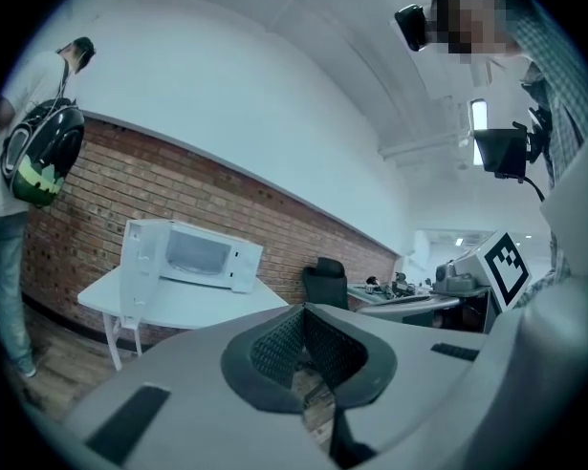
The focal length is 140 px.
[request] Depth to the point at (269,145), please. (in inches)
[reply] Estimated at 36.1 in.
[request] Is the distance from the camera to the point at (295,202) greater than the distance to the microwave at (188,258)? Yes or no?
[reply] yes
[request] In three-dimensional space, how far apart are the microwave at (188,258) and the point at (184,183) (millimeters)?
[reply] Straight line: 474 mm.
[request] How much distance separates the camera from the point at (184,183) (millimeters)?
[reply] 772 mm, roughly.
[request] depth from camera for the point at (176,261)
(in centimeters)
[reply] It's roughly 64.3 cm from the lens.
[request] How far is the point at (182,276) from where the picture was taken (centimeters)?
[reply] I'd say 56.5 cm.
